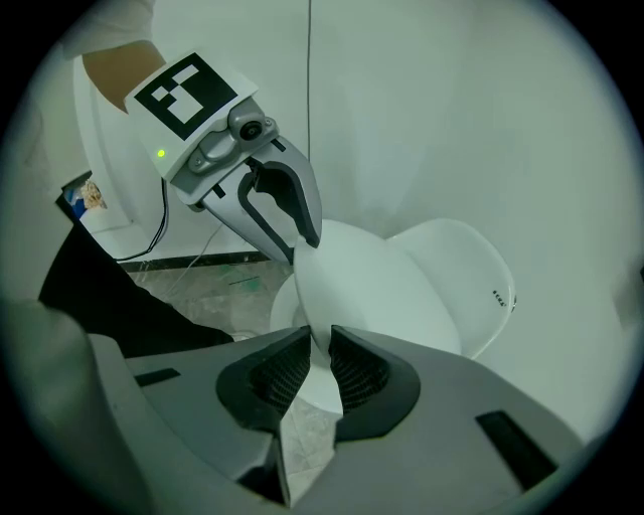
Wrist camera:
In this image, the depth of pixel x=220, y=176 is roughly 0.101 meters.
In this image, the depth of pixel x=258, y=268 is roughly 0.788 meters.
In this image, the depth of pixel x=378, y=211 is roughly 0.835 meters.
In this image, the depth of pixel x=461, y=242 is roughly 0.345 meters.
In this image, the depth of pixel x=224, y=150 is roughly 0.091 meters.
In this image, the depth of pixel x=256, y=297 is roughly 0.696 meters.
